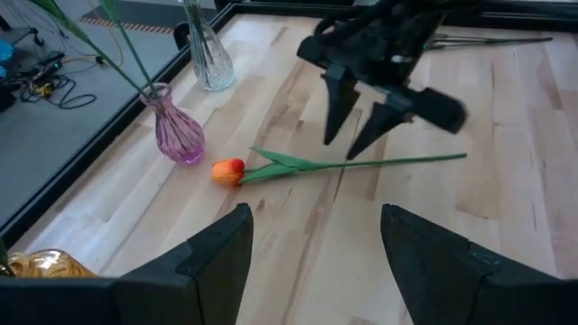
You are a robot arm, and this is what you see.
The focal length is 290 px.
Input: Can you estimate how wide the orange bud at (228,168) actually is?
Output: about 4.0 centimeters
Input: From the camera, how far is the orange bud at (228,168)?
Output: about 36.6 centimeters
